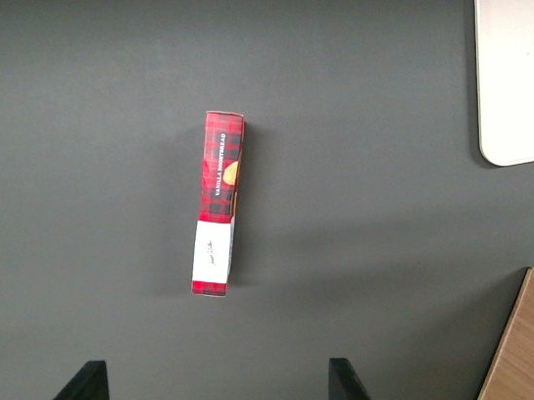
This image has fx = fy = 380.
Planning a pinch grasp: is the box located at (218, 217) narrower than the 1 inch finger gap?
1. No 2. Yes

1

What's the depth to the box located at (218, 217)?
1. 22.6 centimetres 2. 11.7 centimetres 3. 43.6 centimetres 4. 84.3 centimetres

3

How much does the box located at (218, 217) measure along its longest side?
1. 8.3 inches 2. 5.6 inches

1

